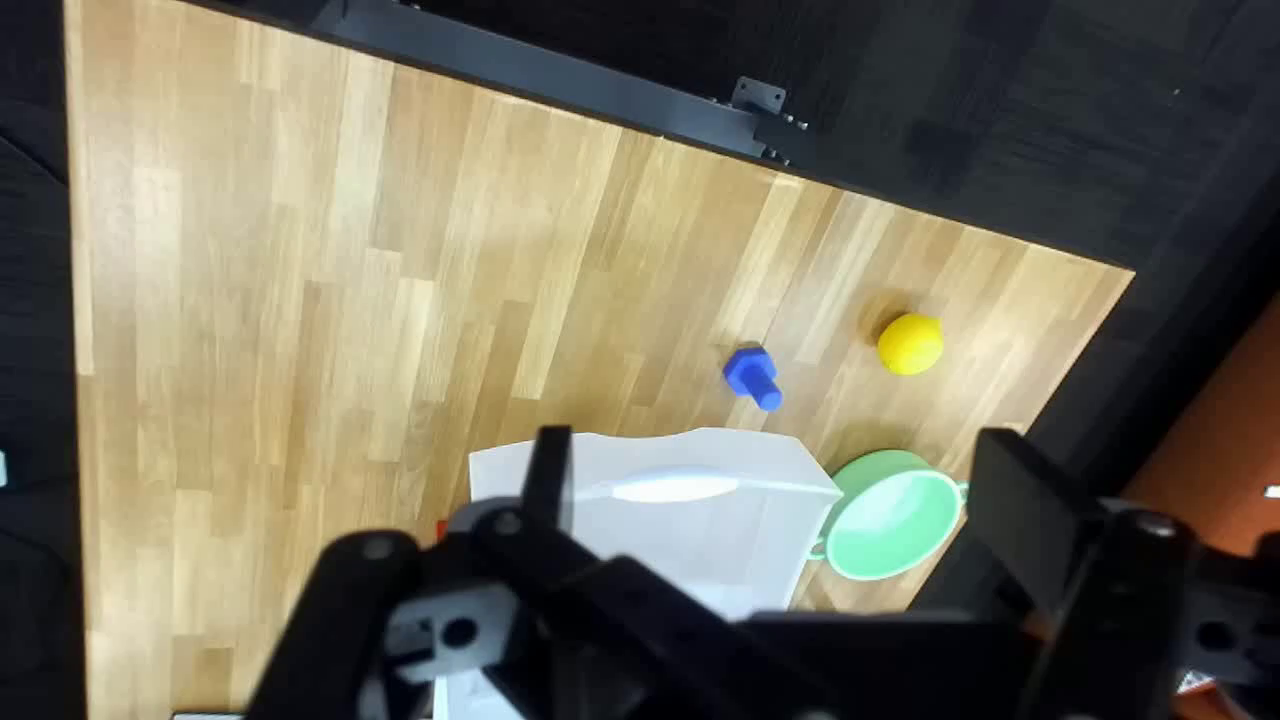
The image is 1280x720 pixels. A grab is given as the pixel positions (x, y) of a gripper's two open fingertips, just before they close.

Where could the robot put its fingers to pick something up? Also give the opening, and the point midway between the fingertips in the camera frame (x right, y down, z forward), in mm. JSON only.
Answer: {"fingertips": [[733, 406], [790, 369]], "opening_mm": 62, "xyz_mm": [112, 23, 671]}

